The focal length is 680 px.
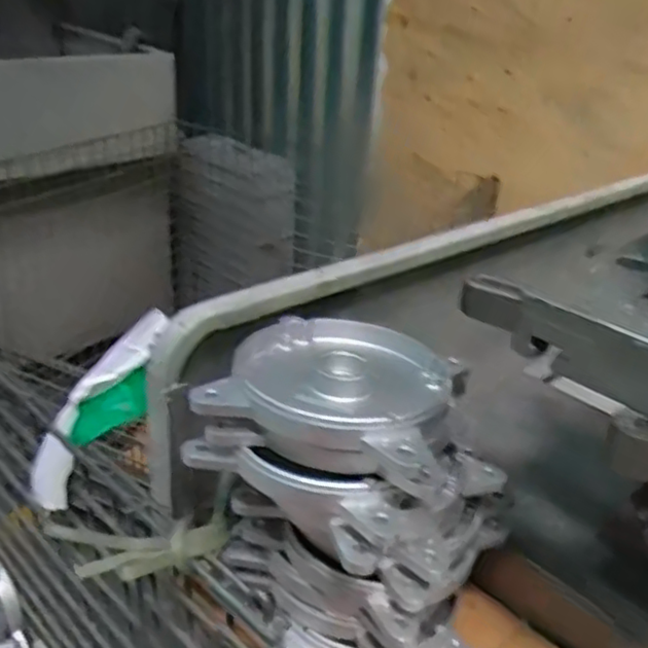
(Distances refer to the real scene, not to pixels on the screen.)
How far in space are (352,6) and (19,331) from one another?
1.351 meters

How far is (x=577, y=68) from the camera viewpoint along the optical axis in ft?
4.867

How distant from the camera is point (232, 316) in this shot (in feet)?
1.671

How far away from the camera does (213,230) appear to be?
2.242 m

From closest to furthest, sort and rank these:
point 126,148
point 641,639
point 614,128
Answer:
point 641,639 < point 614,128 < point 126,148

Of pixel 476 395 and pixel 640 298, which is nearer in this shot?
pixel 640 298

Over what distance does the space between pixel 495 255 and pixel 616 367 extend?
393 mm

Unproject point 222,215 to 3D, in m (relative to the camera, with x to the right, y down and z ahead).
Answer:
(-0.329, -0.353, 2.212)

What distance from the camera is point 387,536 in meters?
0.384

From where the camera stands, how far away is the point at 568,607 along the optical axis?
56.9 centimetres

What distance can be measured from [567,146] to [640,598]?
1.310 metres

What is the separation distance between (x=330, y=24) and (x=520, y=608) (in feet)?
6.379

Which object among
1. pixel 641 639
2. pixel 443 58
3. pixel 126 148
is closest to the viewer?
pixel 641 639

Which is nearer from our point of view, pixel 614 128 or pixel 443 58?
pixel 614 128

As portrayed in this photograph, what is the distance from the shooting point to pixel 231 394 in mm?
416

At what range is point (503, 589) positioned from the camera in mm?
584

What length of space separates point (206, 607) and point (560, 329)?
0.334m

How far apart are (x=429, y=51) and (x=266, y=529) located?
1.478 m

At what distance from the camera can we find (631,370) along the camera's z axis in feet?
1.155

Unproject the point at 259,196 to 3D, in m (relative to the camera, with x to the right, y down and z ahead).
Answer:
(-0.204, -0.404, 2.163)

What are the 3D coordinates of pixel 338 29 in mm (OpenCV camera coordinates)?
(46, -912, 2106)

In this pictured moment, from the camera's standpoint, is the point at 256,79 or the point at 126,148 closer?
the point at 126,148

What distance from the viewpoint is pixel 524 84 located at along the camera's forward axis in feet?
5.104
